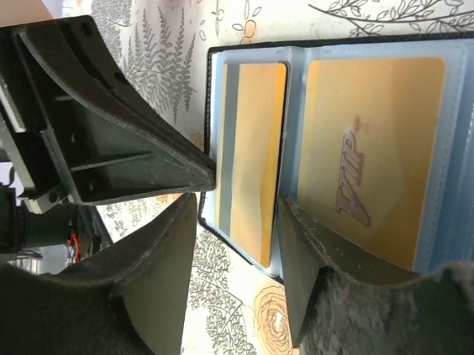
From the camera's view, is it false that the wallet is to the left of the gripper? Yes.
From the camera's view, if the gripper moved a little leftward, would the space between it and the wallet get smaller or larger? Larger.
